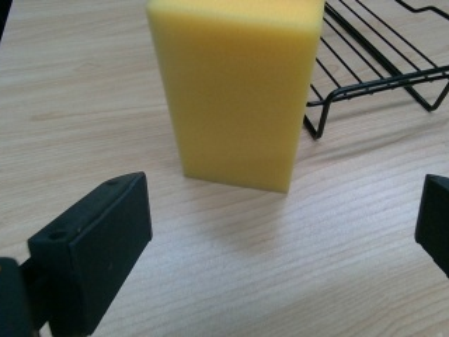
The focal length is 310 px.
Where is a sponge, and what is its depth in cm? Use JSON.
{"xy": [237, 91], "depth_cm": 13.8}
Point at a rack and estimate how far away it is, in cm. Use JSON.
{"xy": [393, 63], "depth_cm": 29.2}
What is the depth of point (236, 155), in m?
0.17
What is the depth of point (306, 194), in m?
0.20
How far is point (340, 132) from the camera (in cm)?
23.1
